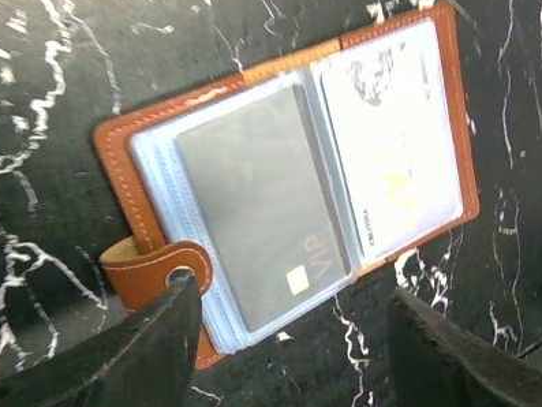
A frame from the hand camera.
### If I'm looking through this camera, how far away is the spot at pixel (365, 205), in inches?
9.0 in

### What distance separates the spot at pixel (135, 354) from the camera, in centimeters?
9.3 cm

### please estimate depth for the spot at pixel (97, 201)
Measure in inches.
7.3 in

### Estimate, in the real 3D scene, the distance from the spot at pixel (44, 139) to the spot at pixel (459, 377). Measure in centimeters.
14.5 cm

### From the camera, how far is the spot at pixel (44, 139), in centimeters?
17.4 cm

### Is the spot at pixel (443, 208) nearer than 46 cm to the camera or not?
yes

